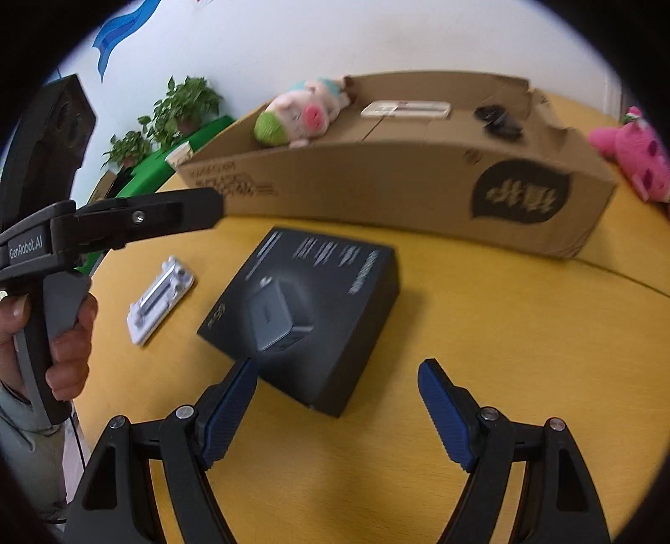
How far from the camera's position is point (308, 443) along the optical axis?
13.3 centimetres

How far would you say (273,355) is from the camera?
0.125 m

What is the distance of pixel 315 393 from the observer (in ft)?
0.357

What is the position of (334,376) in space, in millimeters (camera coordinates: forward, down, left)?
(117, 41, 1)

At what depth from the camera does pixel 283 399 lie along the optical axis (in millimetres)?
154

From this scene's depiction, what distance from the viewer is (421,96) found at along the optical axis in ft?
1.131

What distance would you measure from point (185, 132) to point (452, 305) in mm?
1426

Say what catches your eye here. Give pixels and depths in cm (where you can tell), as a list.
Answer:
- charger box [306,314]: 13.3 cm
- pink plush [632,155]
- cardboard box [398,180]: 15.9 cm
- white blister pack [161,299]: 23.2 cm

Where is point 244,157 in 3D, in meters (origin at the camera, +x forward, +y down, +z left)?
(0.195, -0.116, 0.081)

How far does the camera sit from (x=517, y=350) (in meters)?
0.127

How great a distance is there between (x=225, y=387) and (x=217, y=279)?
0.578ft

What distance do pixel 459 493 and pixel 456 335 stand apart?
3.82 inches

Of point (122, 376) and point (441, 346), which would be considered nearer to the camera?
point (441, 346)

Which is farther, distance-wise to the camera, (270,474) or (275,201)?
(275,201)

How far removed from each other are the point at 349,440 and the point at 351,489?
0.100ft

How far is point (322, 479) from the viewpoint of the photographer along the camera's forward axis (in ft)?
0.388

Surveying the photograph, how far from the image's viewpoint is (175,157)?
1.477ft

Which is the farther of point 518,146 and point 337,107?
point 337,107
